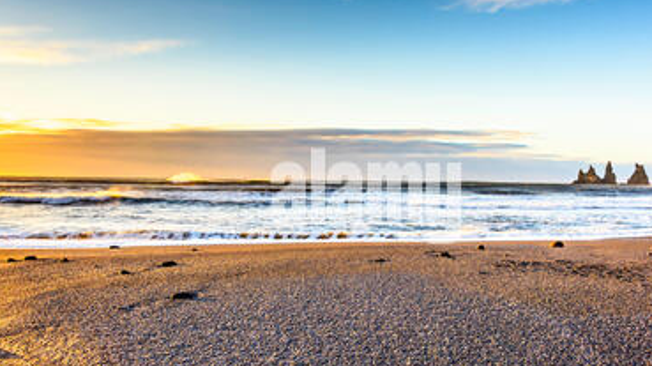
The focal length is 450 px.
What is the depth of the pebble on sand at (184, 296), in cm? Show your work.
Edges: (171, 296), (198, 295)
Real size ≈ 27.2 cm
Size in pixels = √((198 - 171)² + (296 - 295)²) = 27 px
Distance from the camera = focal length × real size / size in pixels = 450 × 27.2 / 27 = 453.3 cm
